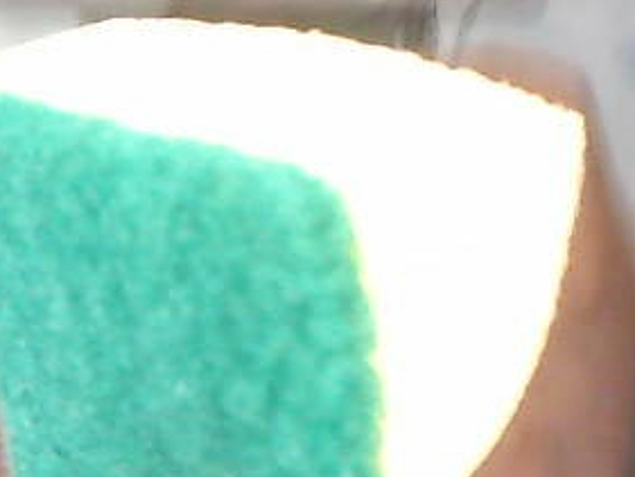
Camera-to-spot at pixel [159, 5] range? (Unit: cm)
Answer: 96.9 cm.
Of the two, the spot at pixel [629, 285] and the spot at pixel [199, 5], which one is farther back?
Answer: The spot at pixel [199, 5].
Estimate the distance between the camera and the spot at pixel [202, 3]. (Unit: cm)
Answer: 96.7 cm.
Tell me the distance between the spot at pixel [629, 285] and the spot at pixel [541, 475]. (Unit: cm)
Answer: 16.3 cm.
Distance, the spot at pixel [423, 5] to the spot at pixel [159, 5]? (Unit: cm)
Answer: 24.9 cm.
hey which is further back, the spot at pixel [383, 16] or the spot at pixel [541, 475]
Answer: The spot at pixel [383, 16].
